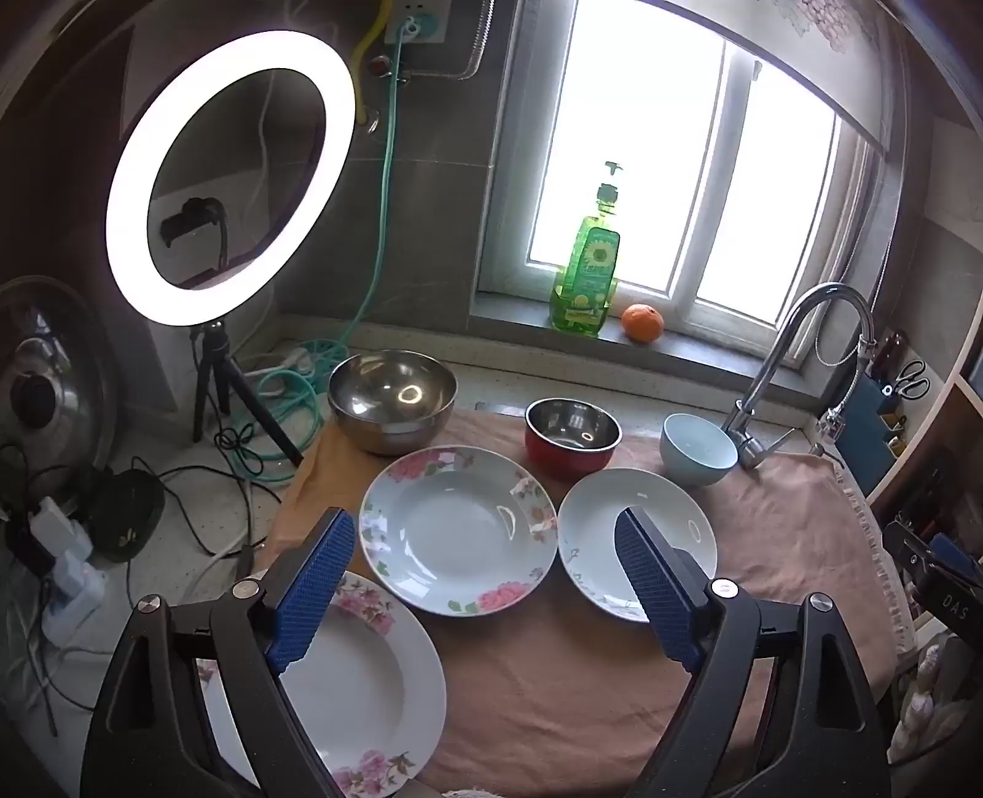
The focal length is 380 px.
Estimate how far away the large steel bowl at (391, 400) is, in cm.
41.1
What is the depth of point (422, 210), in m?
0.491
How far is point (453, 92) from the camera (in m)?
0.378
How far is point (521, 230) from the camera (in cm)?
61.3
